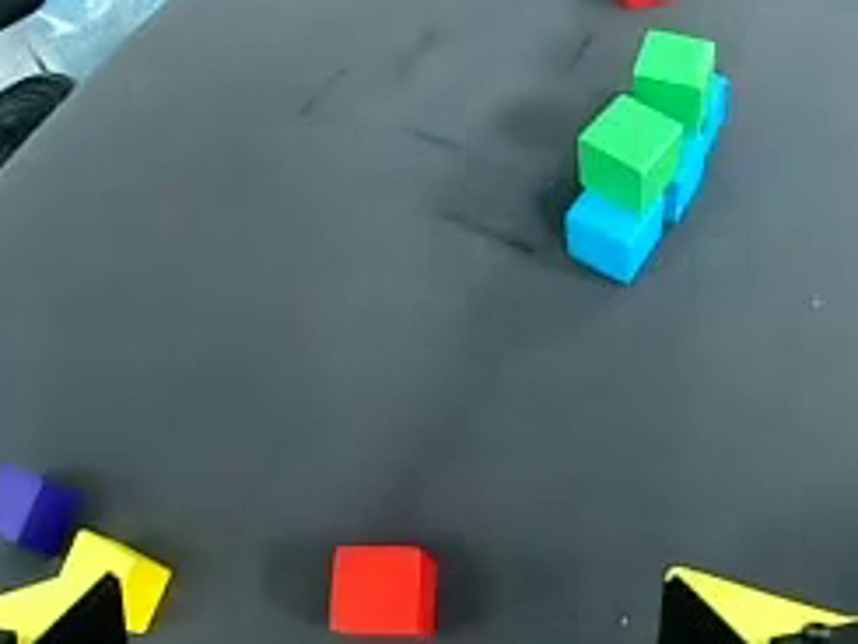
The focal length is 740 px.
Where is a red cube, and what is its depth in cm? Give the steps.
Location: (379, 582)
Edge pixels: (334, 591), (436, 591)
Span in pixels = 436 - 334 = 102 px
Physical span ≈ 3.4 cm
Distance = focal length × physical span / span in pixels = 740 × 3.4 / 102 = 24.7 cm
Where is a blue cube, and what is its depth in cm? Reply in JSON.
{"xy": [614, 239], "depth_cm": 27.8}
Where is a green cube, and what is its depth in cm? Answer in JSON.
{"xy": [628, 145], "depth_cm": 25.9}
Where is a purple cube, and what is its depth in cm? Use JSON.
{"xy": [29, 512], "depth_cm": 27.8}
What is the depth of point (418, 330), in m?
0.311
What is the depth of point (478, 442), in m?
0.281
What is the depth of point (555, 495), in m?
0.264
